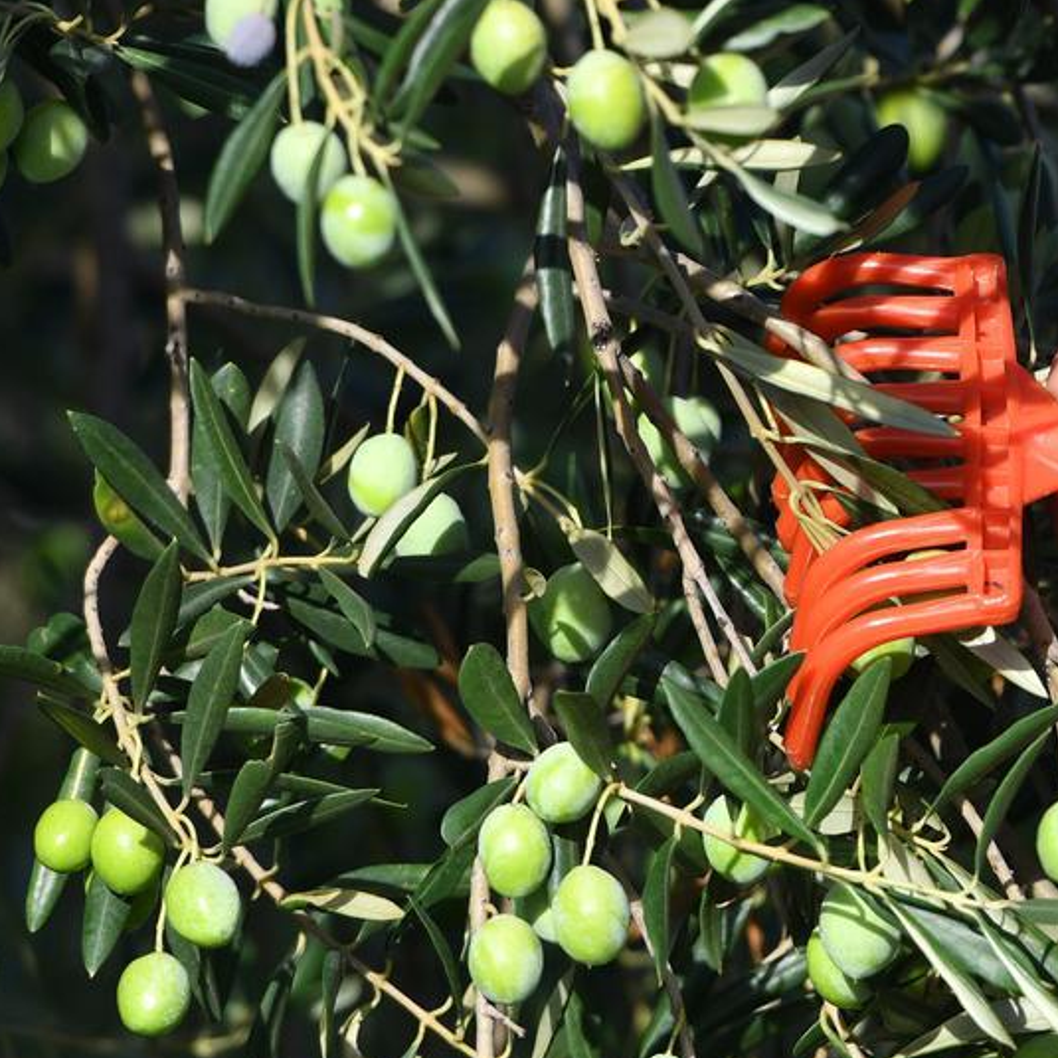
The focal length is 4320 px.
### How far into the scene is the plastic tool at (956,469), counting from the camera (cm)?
It's about 100.7cm away.

